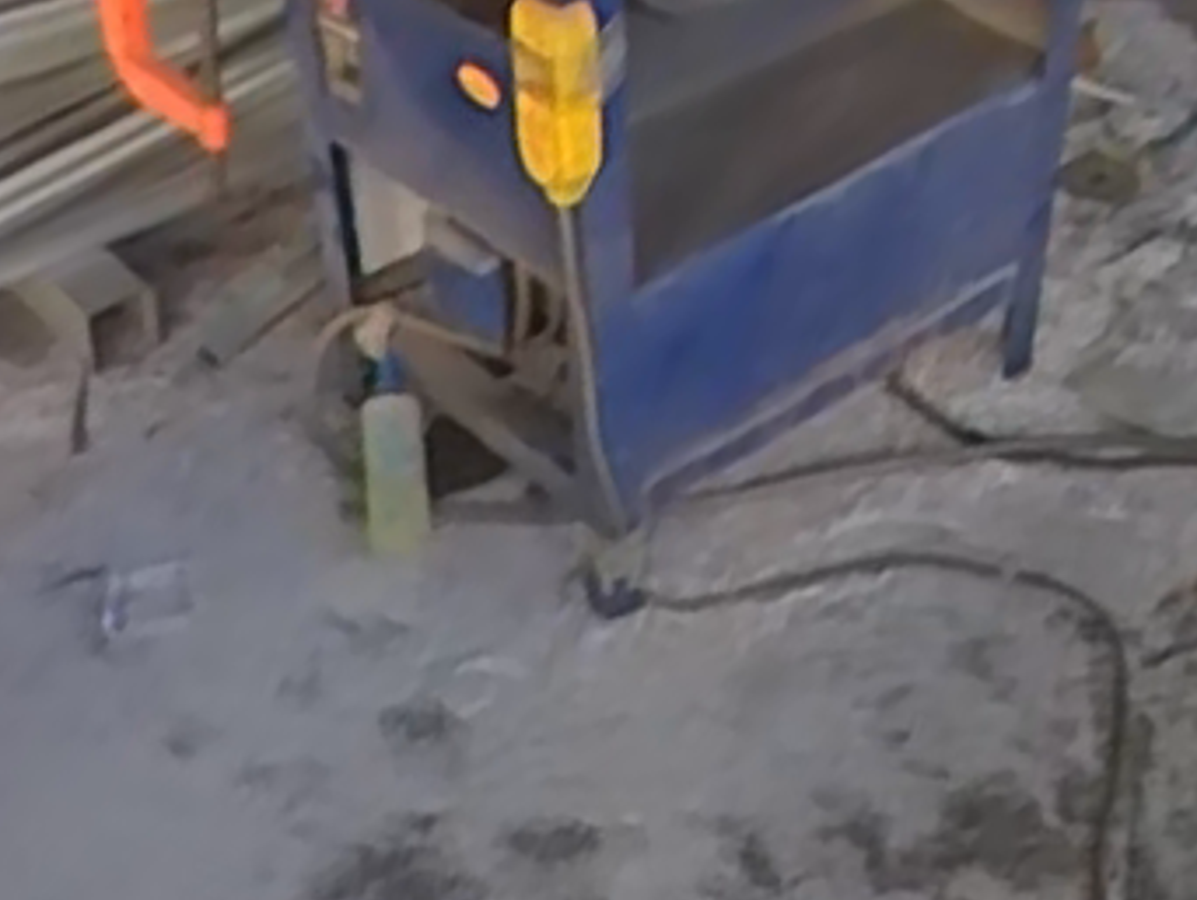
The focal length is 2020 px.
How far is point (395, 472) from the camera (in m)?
1.745
